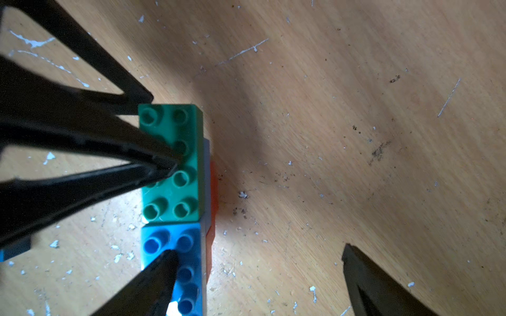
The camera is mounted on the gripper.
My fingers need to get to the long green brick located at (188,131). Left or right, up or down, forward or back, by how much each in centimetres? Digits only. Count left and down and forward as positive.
[3.6, -5.7, 2.7]

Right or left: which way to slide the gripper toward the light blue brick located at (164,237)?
left

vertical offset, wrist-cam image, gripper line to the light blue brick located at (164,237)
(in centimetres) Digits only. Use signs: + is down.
-1.0

